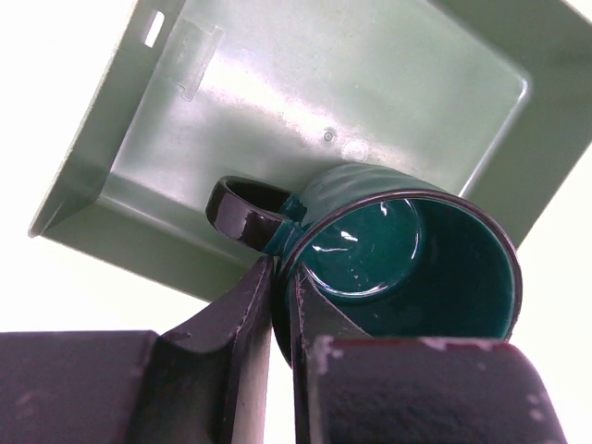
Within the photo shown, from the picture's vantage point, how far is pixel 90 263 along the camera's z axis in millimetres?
202

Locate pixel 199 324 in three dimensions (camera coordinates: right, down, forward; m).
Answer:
(-0.021, 0.022, 0.081)

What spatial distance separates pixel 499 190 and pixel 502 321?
9.6 centimetres

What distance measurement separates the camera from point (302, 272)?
0.409ft

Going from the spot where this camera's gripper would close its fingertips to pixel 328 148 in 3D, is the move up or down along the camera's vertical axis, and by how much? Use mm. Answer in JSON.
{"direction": "up", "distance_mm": 61}

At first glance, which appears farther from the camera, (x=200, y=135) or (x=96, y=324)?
(x=96, y=324)

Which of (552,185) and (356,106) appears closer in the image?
(552,185)

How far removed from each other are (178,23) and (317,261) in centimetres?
13.6

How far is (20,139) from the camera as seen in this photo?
7.07 inches

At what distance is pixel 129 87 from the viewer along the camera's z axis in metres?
0.16

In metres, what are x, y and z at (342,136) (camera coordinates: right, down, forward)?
(0.027, -0.050, 0.204)

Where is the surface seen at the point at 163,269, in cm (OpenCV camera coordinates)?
(-5.8, 1.9, 16.2)

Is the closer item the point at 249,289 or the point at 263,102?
the point at 249,289

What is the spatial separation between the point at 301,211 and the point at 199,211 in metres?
0.08

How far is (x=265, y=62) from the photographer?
18.7cm

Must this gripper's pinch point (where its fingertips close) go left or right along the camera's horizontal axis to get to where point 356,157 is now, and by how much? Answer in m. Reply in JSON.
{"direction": "right", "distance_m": 0.041}

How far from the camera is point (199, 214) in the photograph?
20.3 cm

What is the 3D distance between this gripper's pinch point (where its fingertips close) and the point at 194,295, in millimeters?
40

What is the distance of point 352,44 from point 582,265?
0.742ft

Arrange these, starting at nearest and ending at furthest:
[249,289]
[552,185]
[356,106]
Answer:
[249,289], [552,185], [356,106]

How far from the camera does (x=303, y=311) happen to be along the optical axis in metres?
0.09

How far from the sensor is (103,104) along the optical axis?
134 mm

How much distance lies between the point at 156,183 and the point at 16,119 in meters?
0.07

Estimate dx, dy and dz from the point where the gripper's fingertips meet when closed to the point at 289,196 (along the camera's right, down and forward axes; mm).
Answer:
(3, -32, 31)

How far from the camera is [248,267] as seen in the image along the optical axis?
0.700 ft

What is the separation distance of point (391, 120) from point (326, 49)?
2.08 inches

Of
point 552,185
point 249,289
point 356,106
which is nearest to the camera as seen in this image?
point 249,289
